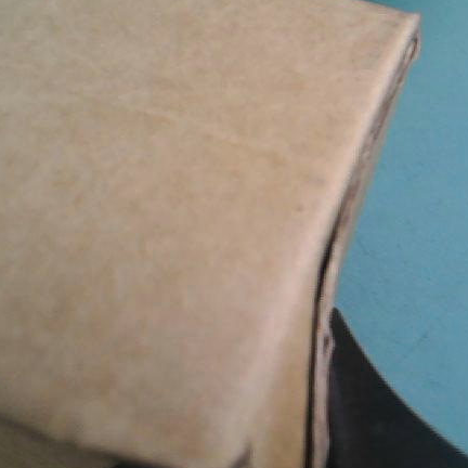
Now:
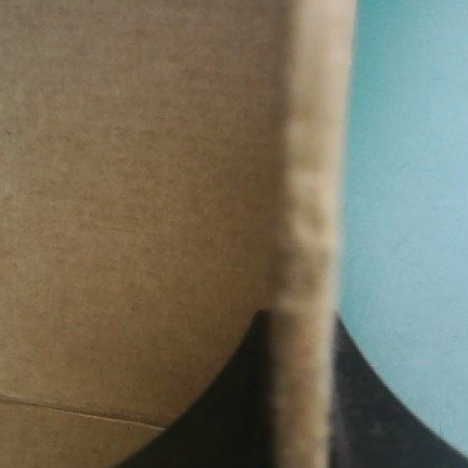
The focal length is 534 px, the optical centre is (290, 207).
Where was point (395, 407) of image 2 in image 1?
on the gripper
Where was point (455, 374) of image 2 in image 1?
[405, 186]
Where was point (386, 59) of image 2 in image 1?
out of view
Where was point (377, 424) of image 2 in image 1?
on the gripper
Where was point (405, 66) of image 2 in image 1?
out of view
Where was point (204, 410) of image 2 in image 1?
on the gripper
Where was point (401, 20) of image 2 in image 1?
out of view
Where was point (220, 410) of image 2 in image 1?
on the gripper
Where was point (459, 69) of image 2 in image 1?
out of view
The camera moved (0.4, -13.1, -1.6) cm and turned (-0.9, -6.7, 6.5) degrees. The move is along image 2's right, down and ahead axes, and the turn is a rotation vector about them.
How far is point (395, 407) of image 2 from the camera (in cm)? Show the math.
Same point in image 1: it moves with the camera, so can't triangulate
Depth ≈ 8.2 cm
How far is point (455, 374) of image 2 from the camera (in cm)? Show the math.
Same point in image 1: (405, 186)
Lens distortion: small
Without the rotation = (405, 186) rotated by (0.9, 6.7, -6.5) degrees = (469, 160)
Shift in y = 160 - 374 = -214 px
Pixels from centre = 160 - 207 = -47 px
Depth = (focal length × move down - pixels from centre × move ahead) / shift = (534 × (-13.1) - (-47) × (-1.6)) / (-214) = (-6995.4 - 75.2) / (-214) = -7070.6 / (-214) = 33.0 cm
